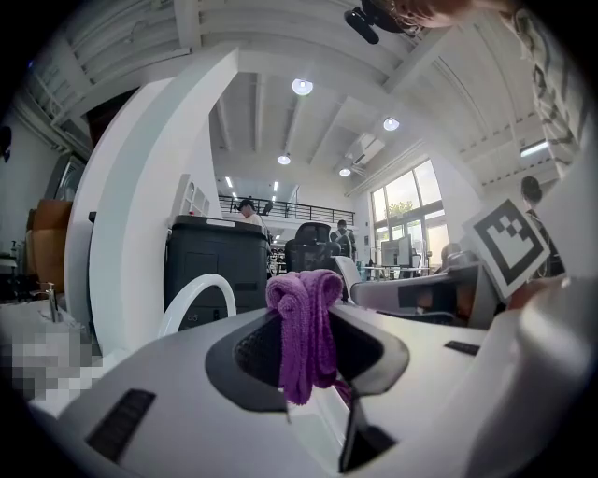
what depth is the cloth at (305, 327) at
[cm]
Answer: 9
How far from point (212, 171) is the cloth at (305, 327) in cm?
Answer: 348
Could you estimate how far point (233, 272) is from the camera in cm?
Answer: 64
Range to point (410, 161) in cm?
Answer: 376
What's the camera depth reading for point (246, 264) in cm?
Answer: 68
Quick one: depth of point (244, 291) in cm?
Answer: 66
